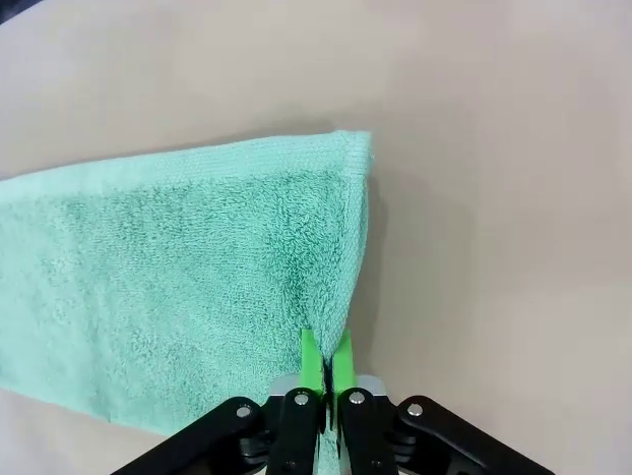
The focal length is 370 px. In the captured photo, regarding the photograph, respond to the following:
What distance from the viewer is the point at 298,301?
0.156 metres

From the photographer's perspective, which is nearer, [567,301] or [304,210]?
[304,210]

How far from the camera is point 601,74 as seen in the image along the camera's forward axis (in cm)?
15.3

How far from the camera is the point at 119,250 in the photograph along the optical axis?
0.579ft

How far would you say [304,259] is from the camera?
151mm

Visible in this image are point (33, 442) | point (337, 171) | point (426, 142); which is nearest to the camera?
point (337, 171)

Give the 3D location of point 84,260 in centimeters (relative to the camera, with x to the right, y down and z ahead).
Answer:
(-13.1, 1.3, 18.1)

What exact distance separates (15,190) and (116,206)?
100mm

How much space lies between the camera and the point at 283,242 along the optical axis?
155 mm

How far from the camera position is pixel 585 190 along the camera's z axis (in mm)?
165

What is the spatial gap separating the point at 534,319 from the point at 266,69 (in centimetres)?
19.8

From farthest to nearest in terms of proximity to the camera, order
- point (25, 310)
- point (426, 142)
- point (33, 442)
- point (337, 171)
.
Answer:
point (33, 442), point (25, 310), point (426, 142), point (337, 171)

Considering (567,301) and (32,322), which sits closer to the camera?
(567,301)

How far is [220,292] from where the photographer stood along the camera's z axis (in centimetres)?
16.9

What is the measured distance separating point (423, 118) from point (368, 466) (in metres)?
0.153

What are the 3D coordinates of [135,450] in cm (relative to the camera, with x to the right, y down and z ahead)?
(-13.8, 16.1, 22.5)

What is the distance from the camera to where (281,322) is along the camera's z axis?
161 millimetres

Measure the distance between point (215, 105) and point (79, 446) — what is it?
297mm

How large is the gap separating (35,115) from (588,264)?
1.203 feet

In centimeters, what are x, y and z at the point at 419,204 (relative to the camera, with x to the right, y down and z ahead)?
(5.1, -1.6, 17.7)

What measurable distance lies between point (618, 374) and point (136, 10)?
0.392 m

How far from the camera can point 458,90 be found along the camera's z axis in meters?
0.166

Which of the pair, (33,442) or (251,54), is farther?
(33,442)
